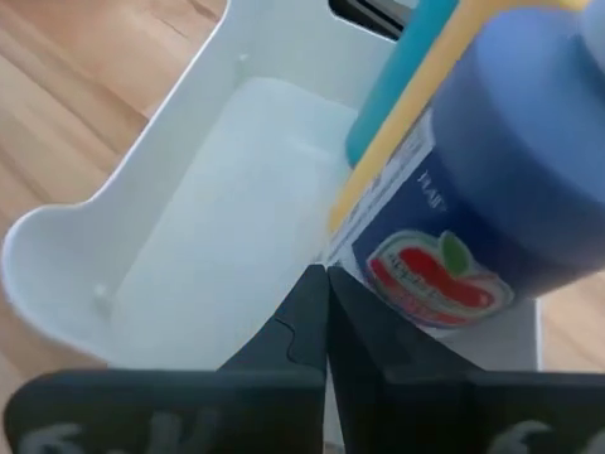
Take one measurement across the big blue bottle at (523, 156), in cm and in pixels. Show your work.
Real size: about 4.5 cm
Endpoints: (475, 39), (573, 278)
Apparent size = sqrt((573 - 475)^2 + (278 - 39)^2) = 258 px
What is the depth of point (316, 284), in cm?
9.2
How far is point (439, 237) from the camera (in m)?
0.08
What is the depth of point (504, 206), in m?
0.07
